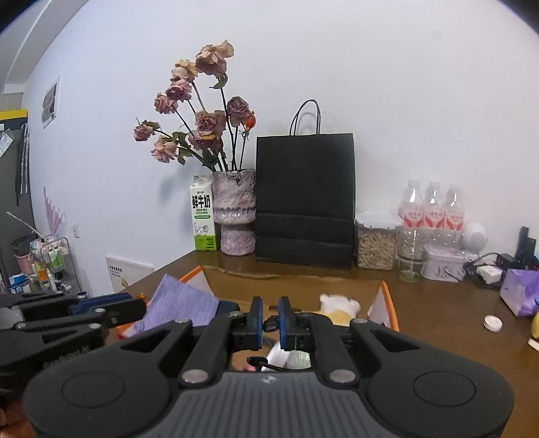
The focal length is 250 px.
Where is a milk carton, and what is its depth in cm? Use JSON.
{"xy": [201, 187], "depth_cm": 72.6}
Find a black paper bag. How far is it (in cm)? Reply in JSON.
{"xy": [306, 175], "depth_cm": 59.0}
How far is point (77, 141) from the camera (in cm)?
106.3
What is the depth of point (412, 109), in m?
0.525
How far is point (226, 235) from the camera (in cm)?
72.3
